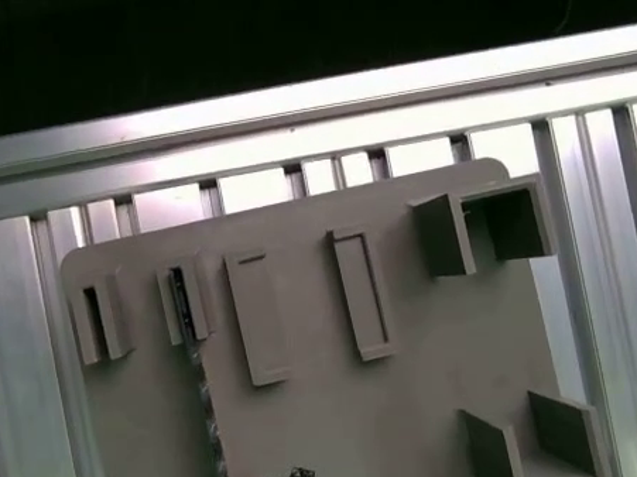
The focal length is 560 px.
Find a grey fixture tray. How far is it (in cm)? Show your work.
Pixel: (370, 371)
Opposite edges: (106, 470), (553, 371)
Size in pixels = √((553 - 106)² + (470 - 371)²) = 458 px
Real size ≈ 20.6 cm
Distance from the camera = focal length × real size / size in pixels = 560 × 20.6 / 458 = 25.2 cm
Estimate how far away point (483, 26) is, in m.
1.009
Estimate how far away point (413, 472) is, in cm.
25.0
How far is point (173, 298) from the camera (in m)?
0.226
